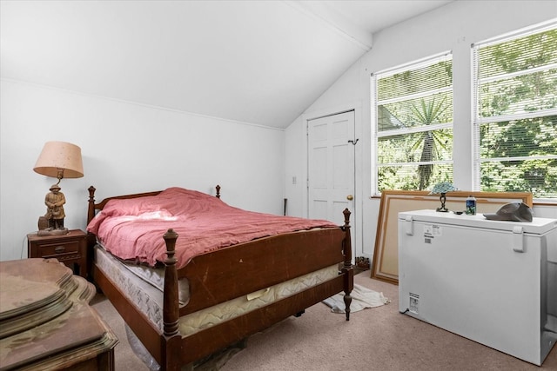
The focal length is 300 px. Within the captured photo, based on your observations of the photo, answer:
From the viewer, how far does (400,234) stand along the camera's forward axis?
2555 millimetres

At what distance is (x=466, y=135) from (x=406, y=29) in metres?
1.49

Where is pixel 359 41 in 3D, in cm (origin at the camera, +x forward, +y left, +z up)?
(371, -101, 182)

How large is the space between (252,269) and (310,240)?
22.0 inches

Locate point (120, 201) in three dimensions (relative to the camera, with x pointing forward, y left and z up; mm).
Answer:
(3084, 1651, -164)

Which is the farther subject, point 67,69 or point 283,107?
point 283,107

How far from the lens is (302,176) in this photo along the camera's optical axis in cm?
473

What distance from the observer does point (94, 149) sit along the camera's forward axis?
3174 mm

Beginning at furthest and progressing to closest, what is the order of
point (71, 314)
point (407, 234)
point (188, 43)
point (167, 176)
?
point (167, 176)
point (188, 43)
point (407, 234)
point (71, 314)

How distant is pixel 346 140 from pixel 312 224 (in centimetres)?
214

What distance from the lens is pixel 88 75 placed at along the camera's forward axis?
2982mm

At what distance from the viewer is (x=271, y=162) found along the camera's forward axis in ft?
15.9

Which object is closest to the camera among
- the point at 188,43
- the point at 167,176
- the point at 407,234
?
the point at 407,234

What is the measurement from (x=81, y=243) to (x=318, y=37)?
132 inches

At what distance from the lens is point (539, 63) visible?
274cm

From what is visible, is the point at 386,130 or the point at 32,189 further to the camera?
the point at 386,130

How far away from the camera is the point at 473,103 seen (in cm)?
308

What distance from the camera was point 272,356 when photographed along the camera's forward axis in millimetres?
1916

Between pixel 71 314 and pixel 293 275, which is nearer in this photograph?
pixel 71 314

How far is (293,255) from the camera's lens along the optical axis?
2.02 metres

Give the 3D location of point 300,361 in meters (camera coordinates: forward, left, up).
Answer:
(1.86, -0.14, -1.11)

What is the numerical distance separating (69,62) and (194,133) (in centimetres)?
152

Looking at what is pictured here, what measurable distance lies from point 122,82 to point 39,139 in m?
0.97
